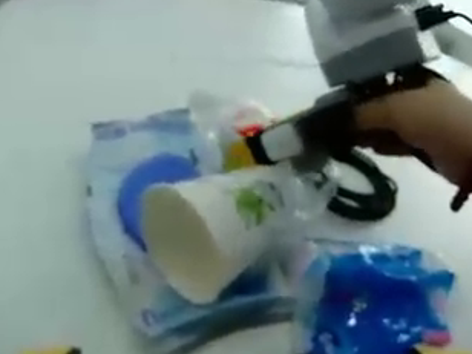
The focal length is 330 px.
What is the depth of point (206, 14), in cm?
65.5
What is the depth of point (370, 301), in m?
0.218
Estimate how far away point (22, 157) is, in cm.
25.5
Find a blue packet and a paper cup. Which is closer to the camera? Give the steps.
Blue packet: pixel (370, 299), depth ≈ 21.8 cm
Paper cup: pixel (209, 226), depth ≈ 15.4 cm
Depths: 15.4 < 21.8
Closer to the camera: paper cup
